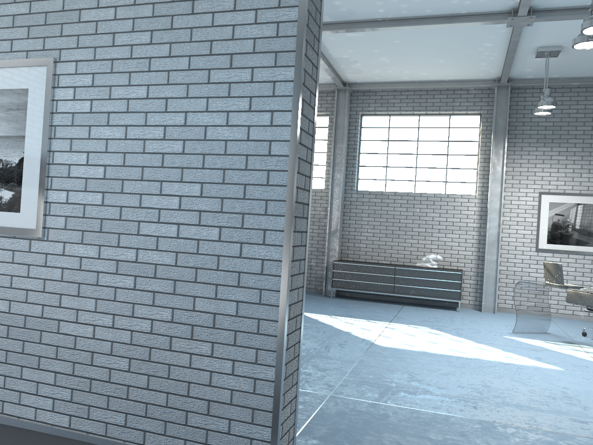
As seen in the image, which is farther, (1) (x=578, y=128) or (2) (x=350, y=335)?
(1) (x=578, y=128)

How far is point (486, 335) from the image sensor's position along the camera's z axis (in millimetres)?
6699

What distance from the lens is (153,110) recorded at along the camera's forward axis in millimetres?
2690

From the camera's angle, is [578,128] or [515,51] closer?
[515,51]

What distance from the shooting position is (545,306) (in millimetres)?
7141

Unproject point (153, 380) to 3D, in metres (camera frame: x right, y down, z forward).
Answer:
(-0.74, 0.82, 2.65)

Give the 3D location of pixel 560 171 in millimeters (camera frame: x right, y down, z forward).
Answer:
(4466, -858, 8695)

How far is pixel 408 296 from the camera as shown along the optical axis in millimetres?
8873

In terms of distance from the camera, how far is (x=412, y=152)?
9647 mm

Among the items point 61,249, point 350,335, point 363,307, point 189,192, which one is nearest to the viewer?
point 189,192

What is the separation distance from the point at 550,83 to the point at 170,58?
7782mm

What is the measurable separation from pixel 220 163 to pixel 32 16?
150cm

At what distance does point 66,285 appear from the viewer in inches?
111

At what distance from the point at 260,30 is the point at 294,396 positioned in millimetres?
1853

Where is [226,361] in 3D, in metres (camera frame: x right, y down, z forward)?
(-0.34, 0.68, 2.52)

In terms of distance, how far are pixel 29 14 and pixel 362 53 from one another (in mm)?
5814

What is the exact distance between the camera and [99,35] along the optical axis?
9.21 ft

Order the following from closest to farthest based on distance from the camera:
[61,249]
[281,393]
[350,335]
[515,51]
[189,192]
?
[281,393], [189,192], [61,249], [350,335], [515,51]

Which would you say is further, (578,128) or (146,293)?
(578,128)

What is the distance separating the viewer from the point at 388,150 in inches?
385

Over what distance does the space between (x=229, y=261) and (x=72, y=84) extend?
136 centimetres

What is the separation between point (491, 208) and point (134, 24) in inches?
292

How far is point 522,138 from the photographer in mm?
8888
